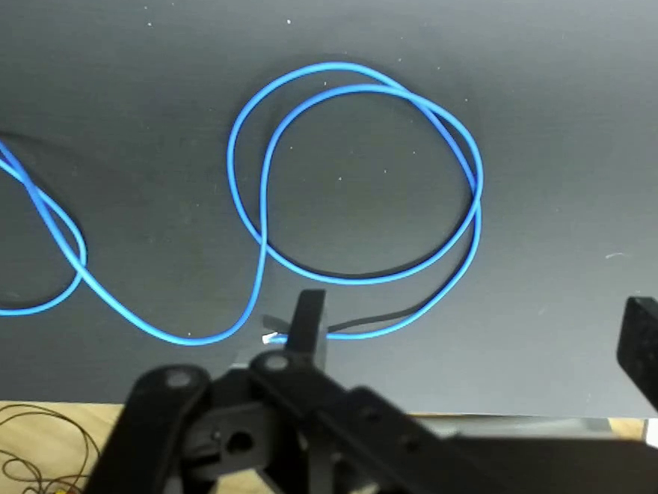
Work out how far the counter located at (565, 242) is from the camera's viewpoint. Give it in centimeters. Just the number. 57.1
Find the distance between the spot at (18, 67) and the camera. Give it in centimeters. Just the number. 52.7
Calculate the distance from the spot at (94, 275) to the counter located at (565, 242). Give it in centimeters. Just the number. 52.7
